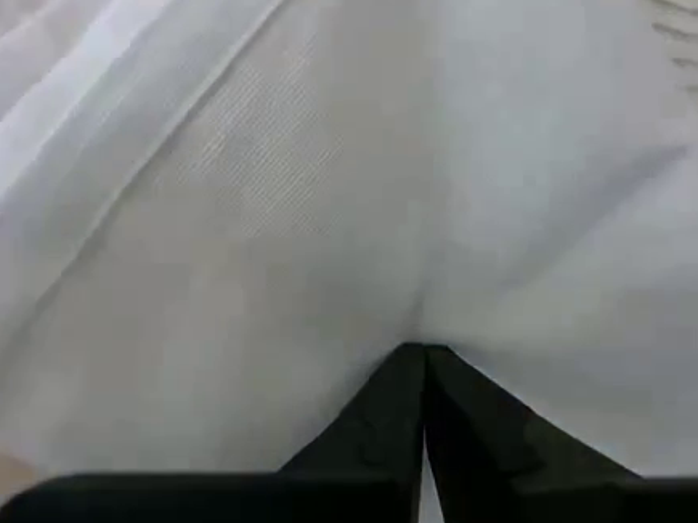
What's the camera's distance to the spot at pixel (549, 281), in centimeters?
10.0 cm

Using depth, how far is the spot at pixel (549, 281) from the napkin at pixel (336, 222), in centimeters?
4.3 cm

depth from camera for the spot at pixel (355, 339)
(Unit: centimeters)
9.9 cm

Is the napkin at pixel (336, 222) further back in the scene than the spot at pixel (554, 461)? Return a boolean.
True

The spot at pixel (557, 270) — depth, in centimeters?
9.9 cm

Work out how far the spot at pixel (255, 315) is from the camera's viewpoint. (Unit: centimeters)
9.3 cm

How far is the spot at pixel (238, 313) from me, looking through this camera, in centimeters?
9.3 cm

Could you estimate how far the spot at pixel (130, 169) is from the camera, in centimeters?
8.4 cm

